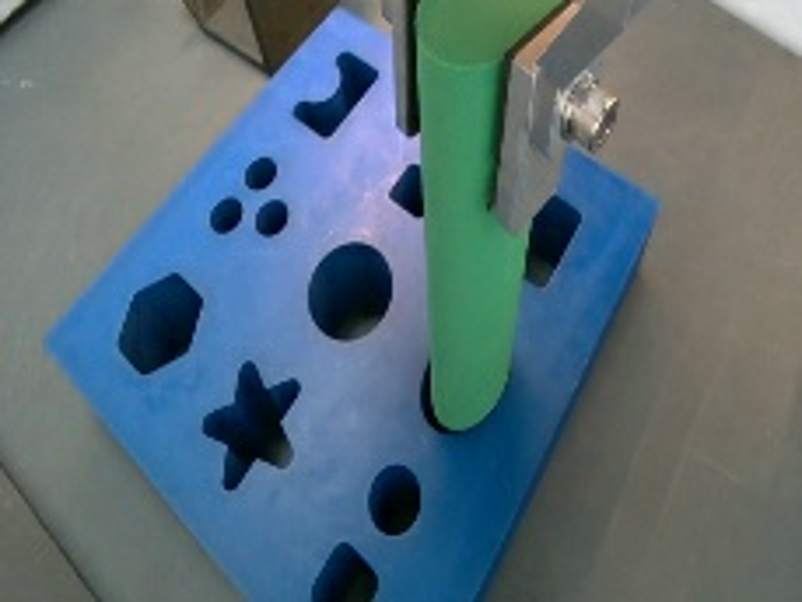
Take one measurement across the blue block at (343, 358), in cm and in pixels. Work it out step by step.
Physical size ≈ 23.2 cm
Edge pixels: (137, 233), (537, 477)
Size in the image = sqrt((537 - 137)^2 + (477 - 233)^2) = 469 px
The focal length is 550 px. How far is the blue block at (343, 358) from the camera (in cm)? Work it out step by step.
Distance from the camera = focal length * physical size / size in the image = 550 * 23.2 / 469 = 27.2 cm
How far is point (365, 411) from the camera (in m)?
0.249
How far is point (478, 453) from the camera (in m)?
0.238
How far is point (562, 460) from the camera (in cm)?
28.3
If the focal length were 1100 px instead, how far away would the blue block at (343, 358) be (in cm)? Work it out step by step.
Distance from the camera = focal length * physical size / size in the image = 1100 * 23.2 / 469 = 54.4 cm
